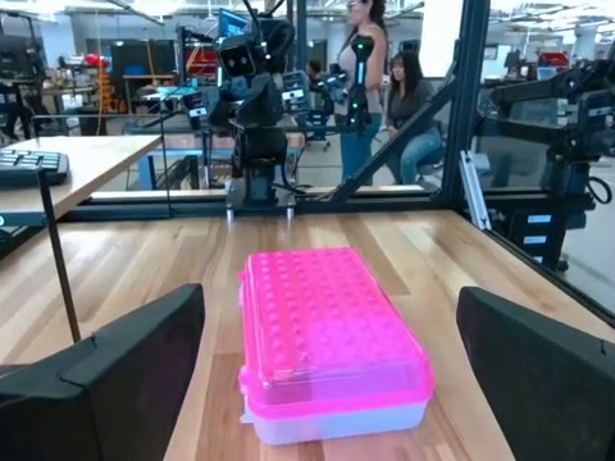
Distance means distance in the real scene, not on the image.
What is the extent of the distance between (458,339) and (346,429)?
17.3 cm

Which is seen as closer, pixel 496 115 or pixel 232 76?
pixel 232 76

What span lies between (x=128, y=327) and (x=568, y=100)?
88.3 cm

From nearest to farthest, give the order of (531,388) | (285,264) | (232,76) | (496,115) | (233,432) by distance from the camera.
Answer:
(531,388) < (233,432) < (285,264) < (232,76) < (496,115)

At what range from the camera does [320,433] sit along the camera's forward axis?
0.281 meters

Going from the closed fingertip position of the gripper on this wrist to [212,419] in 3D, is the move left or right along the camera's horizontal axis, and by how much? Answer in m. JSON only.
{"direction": "left", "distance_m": 0.080}

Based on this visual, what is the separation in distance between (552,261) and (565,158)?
0.672 feet

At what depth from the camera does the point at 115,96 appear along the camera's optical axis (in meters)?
3.318

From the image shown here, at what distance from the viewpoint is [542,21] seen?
11.090 ft

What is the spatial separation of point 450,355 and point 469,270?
0.624ft

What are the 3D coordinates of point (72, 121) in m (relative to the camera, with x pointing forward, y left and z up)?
(3.012, 1.727, 0.804)

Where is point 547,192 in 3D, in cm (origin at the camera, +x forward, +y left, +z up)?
(81.6, -47.2, 7.4)

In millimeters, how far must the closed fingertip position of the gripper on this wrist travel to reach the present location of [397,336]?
205

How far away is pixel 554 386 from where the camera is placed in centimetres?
7.4

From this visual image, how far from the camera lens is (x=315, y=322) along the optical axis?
0.314m

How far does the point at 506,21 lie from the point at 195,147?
3.120 metres

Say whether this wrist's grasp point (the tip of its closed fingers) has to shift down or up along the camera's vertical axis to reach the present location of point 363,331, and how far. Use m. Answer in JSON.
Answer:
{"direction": "down", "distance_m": 0.054}

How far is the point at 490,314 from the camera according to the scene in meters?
0.093

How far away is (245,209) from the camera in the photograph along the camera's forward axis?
0.727m

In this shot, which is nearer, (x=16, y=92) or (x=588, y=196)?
(x=588, y=196)

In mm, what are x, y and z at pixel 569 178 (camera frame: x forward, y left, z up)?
(789, -497, 98)

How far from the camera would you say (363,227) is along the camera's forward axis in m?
0.685

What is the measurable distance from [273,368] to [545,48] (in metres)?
4.061

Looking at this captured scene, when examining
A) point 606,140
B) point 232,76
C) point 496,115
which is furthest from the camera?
point 496,115

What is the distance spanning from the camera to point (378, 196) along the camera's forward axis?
795 millimetres

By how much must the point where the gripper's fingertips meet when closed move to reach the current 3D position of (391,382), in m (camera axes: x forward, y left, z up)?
(0.167, -0.047, -0.081)
